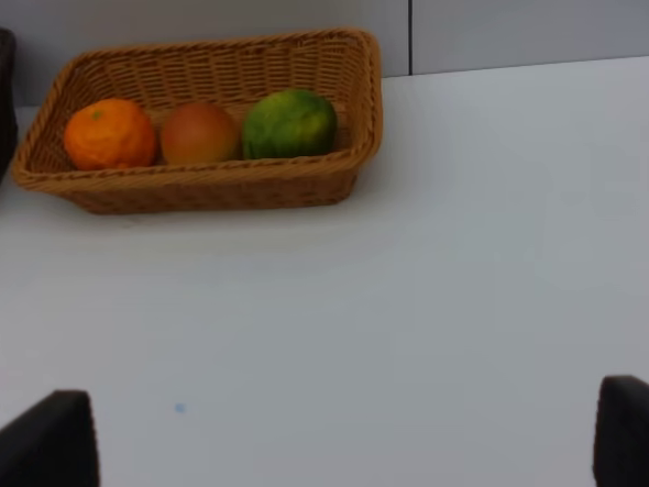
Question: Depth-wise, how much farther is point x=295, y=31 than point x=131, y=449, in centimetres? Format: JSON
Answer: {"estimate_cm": 21.1}

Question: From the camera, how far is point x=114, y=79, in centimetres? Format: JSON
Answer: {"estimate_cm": 64.1}

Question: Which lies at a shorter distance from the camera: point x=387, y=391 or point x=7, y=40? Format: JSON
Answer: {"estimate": "point x=387, y=391"}

